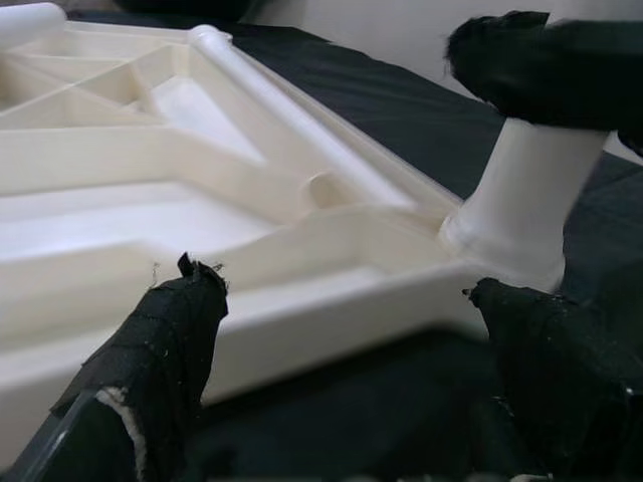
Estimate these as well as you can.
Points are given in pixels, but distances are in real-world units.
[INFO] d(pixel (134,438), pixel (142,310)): 2.3 centimeters
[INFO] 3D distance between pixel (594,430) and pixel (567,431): 0.6 centimeters
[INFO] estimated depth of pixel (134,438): 6.0 centimeters
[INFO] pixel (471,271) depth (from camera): 19.5 centimeters
